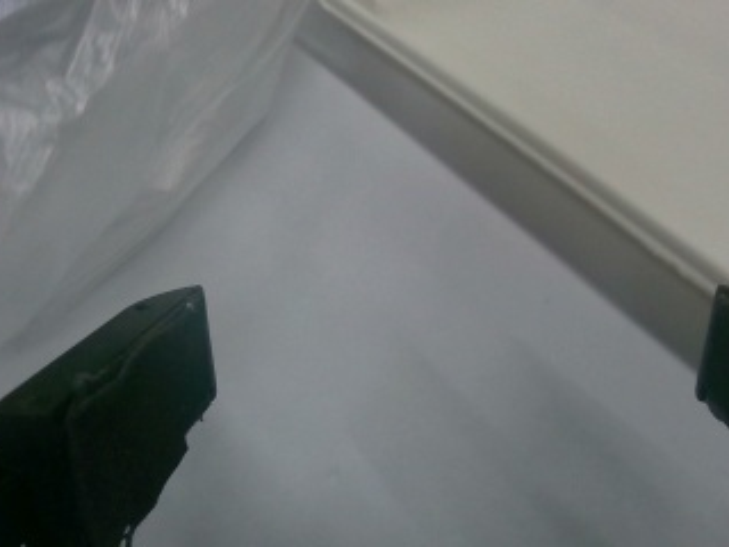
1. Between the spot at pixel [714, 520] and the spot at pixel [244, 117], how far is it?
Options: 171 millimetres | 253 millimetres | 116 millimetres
171 millimetres
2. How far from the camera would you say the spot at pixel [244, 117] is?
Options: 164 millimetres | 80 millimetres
164 millimetres
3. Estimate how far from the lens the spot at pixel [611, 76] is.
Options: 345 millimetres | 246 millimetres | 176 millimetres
176 millimetres
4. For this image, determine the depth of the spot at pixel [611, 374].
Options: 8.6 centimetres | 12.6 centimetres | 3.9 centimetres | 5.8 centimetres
12.6 centimetres
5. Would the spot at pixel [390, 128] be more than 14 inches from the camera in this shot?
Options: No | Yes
No
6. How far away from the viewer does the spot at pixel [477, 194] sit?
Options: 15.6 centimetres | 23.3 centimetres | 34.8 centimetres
15.6 centimetres
